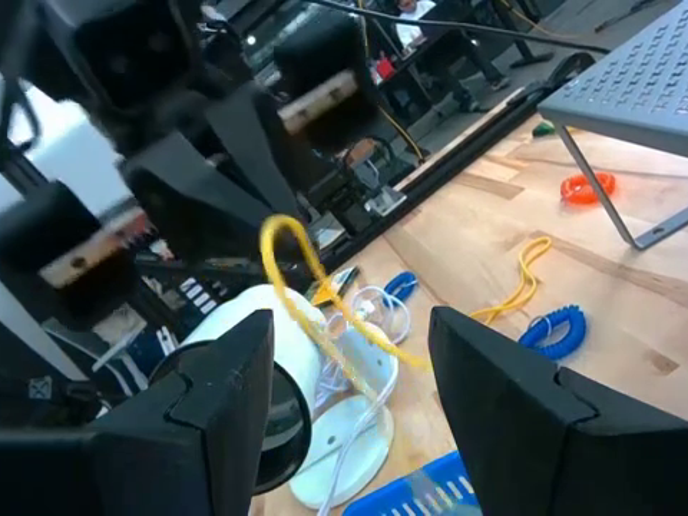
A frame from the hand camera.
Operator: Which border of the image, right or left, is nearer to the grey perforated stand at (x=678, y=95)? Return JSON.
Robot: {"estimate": "right"}
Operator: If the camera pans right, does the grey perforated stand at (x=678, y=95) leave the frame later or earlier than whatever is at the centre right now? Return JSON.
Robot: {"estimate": "later"}
